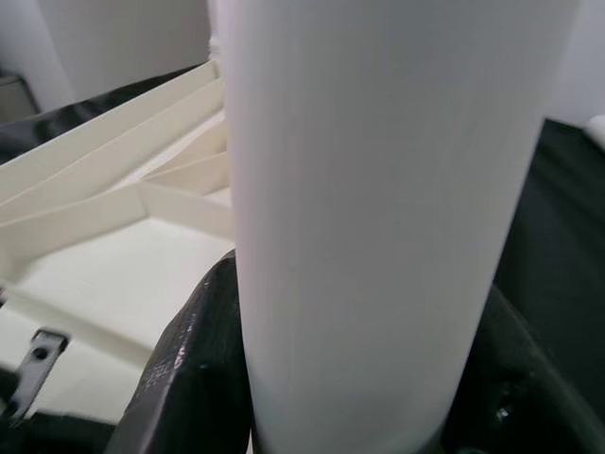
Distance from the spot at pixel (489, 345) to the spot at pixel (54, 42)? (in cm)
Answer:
Approx. 104.0cm
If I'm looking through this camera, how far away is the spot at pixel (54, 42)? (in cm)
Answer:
Approx. 83.1cm
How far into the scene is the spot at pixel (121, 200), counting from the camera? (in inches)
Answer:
Approx. 11.8in
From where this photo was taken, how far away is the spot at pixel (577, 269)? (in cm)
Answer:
Approx. 24.3cm
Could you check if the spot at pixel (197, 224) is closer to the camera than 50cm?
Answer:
Yep
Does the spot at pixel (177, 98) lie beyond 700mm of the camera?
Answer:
Nope
